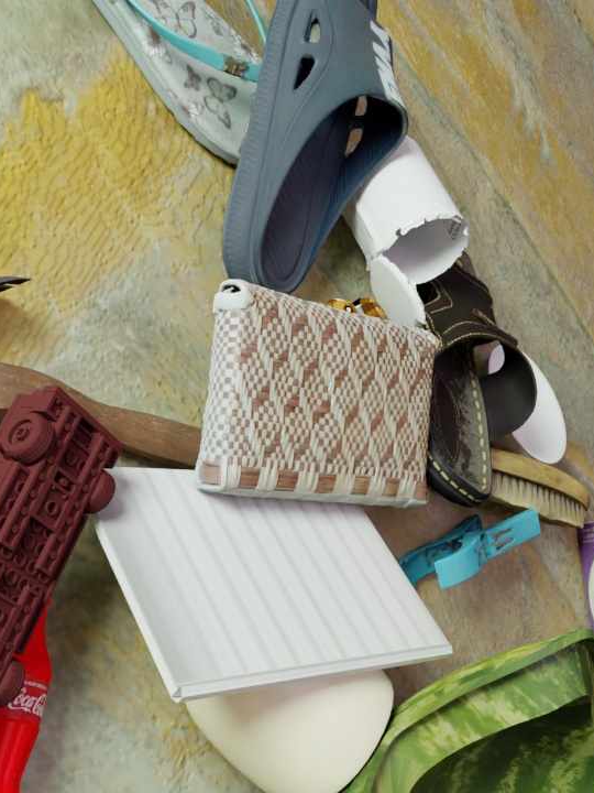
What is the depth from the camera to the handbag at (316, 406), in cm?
63.4
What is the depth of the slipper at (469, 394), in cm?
78.0
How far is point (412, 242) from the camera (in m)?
0.70
